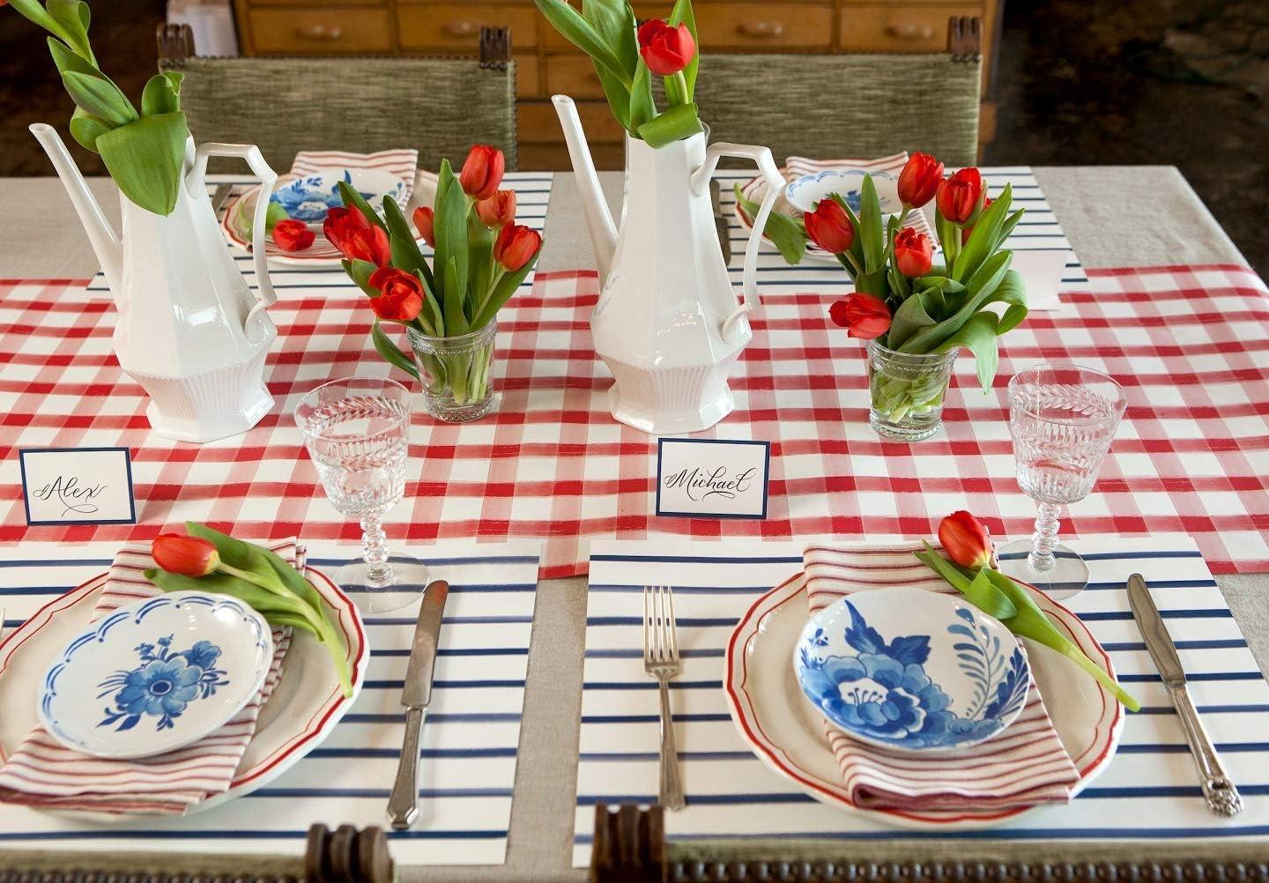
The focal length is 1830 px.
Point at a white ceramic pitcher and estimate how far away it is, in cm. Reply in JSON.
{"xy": [666, 280], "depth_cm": 145.4}
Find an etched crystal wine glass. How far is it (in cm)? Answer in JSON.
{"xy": [1058, 463], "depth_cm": 133.2}
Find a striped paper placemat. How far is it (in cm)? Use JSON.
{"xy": [337, 278], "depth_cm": 178.9}
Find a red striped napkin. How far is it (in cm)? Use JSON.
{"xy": [960, 772], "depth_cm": 115.3}
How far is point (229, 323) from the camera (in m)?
1.487
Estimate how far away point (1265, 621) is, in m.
1.316
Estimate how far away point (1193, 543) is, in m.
1.379
